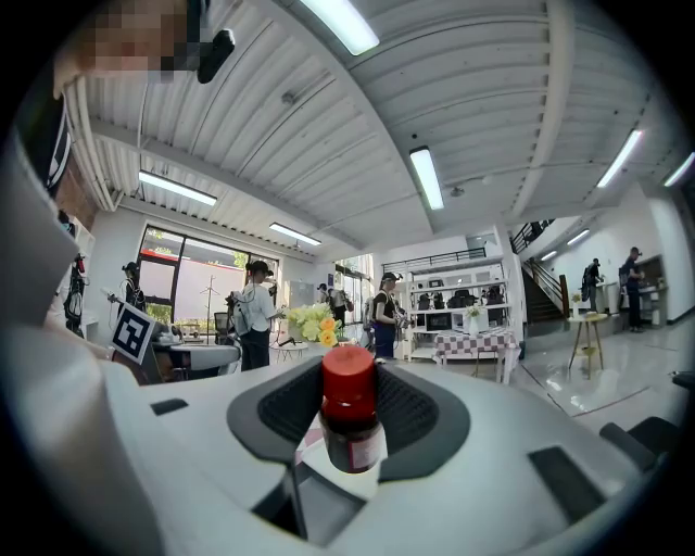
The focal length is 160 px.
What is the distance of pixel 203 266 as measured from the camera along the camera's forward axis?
10.268ft

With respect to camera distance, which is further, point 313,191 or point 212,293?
point 212,293

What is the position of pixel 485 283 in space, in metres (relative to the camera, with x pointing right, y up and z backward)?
(2.527, -0.186, -2.466)

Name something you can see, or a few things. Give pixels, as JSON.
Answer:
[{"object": "bottle", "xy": [350, 417]}]

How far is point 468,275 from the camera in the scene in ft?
23.53

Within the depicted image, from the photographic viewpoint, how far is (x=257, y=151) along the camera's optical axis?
1.61 m

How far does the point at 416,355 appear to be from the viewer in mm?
2872

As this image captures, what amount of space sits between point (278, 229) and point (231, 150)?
5.175 feet

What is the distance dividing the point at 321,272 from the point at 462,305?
12.700 feet

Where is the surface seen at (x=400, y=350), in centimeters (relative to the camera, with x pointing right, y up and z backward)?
(127.6, -185.3, -365.7)

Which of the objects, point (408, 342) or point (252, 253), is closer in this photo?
point (408, 342)

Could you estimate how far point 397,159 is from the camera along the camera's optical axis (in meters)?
1.61

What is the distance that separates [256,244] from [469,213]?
512.2 centimetres

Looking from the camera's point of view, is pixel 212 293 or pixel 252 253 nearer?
pixel 212 293

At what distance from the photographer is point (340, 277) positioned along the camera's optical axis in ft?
17.55

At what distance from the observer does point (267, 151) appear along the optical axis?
64.25 inches

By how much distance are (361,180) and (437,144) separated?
1.15 m

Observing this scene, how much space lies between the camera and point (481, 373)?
6.131 ft
